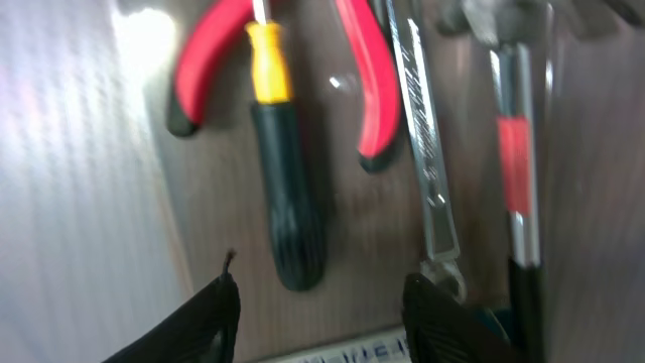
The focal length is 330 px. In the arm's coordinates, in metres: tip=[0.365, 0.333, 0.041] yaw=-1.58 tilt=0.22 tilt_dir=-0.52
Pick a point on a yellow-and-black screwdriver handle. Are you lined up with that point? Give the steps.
Yellow-and-black screwdriver handle: pixel (294, 217)
Where the gripper would land: (310, 250)
Error right in the picture ≈ -0.005 m
Error up in the picture ≈ 0.014 m
Picture right, in the arm's axes = (cos(yaw), sin(yaw)) = (cos(-1.58), sin(-1.58)) = (-0.009, -1.000)
Picture up, in the arm's axes = (-sin(yaw), cos(yaw)) = (1.000, -0.009)
Move = error right × picture right + error up × picture up = -0.005 × (-0.009, -1.000) + 0.014 × (1.000, -0.009) = (0.014, 0.005) m
Target = tip + move = (0.365, 0.333) + (0.014, 0.005) = (0.379, 0.338) m
Distance to move = √(0.014² + 0.005²) = 0.015 m
Lined up (within 0.02 m)? 0.015 < 0.02, so yes
